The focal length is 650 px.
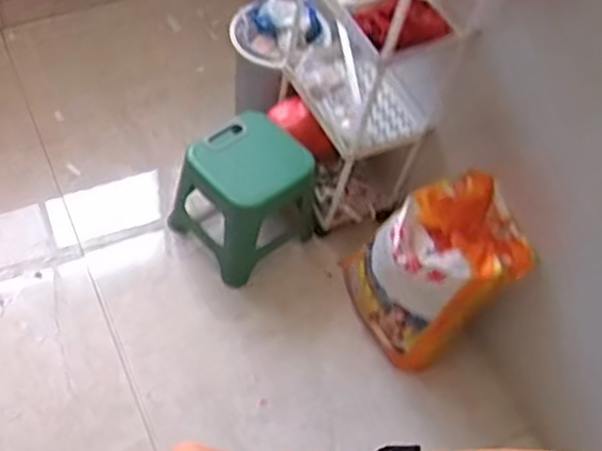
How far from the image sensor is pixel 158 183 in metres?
1.73

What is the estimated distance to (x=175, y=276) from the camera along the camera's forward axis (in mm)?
1542

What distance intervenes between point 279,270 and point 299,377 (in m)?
0.27

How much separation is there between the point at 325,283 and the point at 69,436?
70.5 centimetres

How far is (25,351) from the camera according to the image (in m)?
1.38

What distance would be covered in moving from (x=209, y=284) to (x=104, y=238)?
294mm

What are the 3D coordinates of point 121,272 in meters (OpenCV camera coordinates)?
(-0.440, 0.111, 1.545)

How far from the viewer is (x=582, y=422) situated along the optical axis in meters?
1.27

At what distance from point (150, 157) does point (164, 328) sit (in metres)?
0.53

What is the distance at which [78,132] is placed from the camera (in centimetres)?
181.4

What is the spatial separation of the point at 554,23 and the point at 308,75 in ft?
1.59

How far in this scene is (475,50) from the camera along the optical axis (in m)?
1.45

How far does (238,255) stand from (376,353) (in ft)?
1.29

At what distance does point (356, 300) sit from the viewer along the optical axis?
156.9 centimetres

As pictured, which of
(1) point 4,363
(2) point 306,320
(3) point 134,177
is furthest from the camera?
(3) point 134,177

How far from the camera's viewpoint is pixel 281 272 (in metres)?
1.61

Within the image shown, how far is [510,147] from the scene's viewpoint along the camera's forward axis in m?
1.55

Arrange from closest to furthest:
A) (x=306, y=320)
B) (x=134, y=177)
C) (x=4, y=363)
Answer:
(x=4, y=363) < (x=306, y=320) < (x=134, y=177)

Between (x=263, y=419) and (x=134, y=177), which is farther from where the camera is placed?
(x=134, y=177)

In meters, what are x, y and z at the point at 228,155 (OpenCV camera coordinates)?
(-0.173, -0.152, 1.503)

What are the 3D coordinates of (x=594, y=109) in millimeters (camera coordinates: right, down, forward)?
(517, -197, 1415)

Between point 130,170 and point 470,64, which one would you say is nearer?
point 470,64

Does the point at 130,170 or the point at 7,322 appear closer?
the point at 7,322
